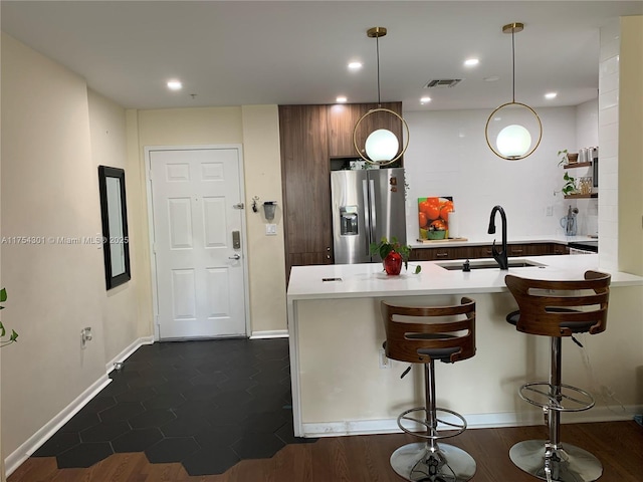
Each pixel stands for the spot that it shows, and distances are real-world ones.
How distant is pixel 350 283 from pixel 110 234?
2.66m

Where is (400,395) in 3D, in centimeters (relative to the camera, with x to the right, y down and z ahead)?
(52, 101, 319)

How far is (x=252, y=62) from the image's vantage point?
12.5 feet

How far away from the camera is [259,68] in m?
3.96

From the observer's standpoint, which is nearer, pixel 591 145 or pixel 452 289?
pixel 452 289

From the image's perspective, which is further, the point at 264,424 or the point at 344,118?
the point at 344,118

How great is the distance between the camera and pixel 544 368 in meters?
3.21

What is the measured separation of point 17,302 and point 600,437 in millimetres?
3657

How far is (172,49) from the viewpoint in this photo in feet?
11.2

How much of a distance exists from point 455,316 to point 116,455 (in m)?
2.26

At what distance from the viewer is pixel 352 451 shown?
2938 millimetres

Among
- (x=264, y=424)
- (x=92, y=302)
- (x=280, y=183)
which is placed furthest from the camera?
(x=280, y=183)

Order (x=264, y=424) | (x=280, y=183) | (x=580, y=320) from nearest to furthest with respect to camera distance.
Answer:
(x=580, y=320) → (x=264, y=424) → (x=280, y=183)

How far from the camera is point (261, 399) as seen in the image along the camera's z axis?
3.75m

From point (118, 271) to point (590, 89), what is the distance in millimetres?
5275

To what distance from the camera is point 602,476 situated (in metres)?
2.56

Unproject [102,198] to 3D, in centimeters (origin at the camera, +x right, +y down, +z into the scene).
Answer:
(-202, -39, 451)

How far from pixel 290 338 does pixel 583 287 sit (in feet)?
5.62

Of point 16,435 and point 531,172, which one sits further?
point 531,172

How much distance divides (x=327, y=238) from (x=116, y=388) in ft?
8.37

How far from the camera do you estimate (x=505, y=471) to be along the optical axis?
2.65 m

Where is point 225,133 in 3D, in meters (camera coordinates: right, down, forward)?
(-1.06, -1.19, 5.38)

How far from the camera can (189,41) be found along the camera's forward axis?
10.7ft
